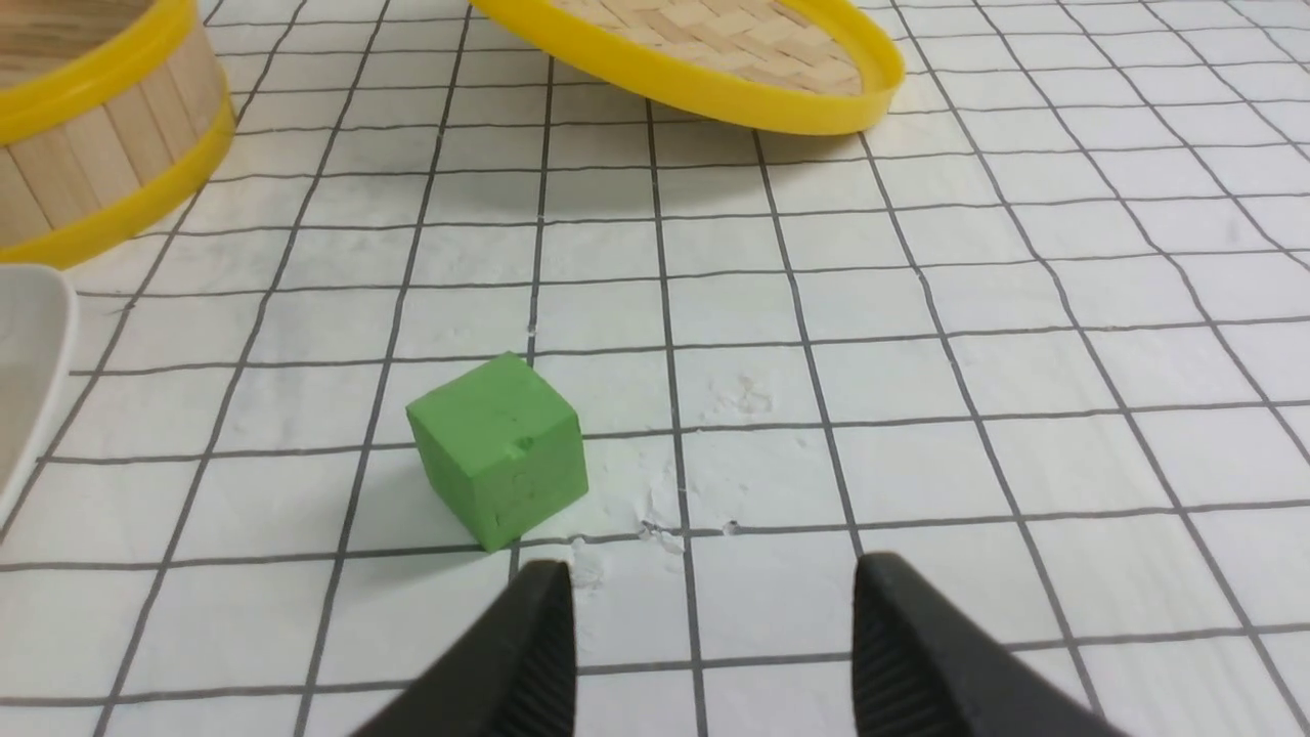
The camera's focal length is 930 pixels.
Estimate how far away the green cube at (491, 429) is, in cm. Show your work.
Real size ≈ 4.6 cm
Opposite edges: (458, 377), (547, 517)
Size in the image = √((547 − 458)² + (517 − 377)²) = 166 px
Depth = focal length × real size ÷ size in the image = 930 × 4.6 ÷ 166 = 25.8 cm
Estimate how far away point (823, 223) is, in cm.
36.8
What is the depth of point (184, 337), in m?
0.325
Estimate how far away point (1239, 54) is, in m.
0.469
